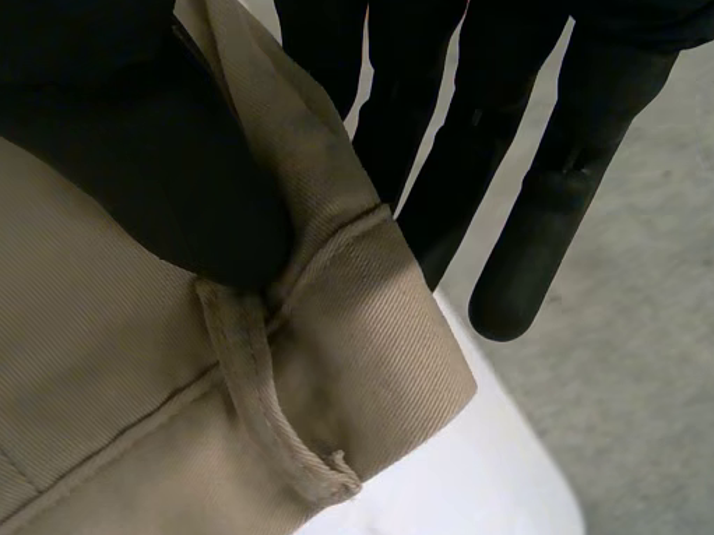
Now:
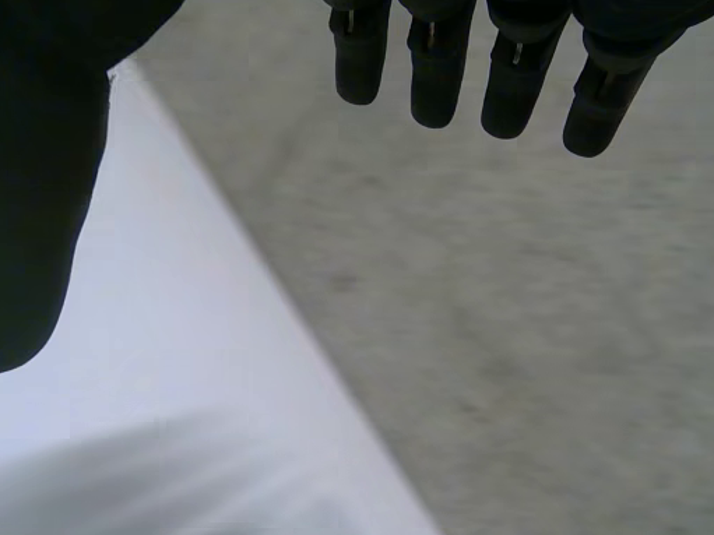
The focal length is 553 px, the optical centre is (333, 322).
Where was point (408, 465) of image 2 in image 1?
[491, 352]
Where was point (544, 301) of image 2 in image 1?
[644, 191]
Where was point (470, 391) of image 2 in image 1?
[557, 283]
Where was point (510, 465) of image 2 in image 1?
[593, 352]
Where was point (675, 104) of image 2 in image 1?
out of view
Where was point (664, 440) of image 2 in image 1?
out of view
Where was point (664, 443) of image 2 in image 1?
out of view
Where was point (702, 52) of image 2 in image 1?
out of view
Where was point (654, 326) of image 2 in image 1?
out of view
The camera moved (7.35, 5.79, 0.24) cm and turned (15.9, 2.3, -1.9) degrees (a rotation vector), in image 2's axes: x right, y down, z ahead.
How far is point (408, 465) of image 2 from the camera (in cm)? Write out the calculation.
Match in image 1: (491, 352)
Lens distortion: small
With the camera's turn undone = (491, 352) rotated by (-15.9, -2.3, 1.9) degrees = (472, 516)
Shift in x = 472 - 408 = 64 px
Pixels from centre = 472 - 333 = 139 px
Depth = (focal length * move right - pixels from centre * move ahead) / shift = (553 * 7.35 - 139 * 0.24) / 64 = (4064.55 - 33.36) / 64 = 4031.19 / 64 = 63.0 cm
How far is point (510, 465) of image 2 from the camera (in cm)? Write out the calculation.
Match in image 1: (593, 352)
Lens distortion: small
With the camera's turn undone = (593, 352) rotated by (-15.9, -2.3, 1.9) degrees = (577, 519)
Shift in x = 577 - 510 = 67 px
Pixels from centre = 577 - 333 = 244 px
Depth = (focal length * move right - pixels from centre * move ahead) / shift = (553 * 7.35 - 244 * 0.24) / 67 = (4064.55 - 58.56) / 67 = 4005.99 / 67 = 59.8 cm
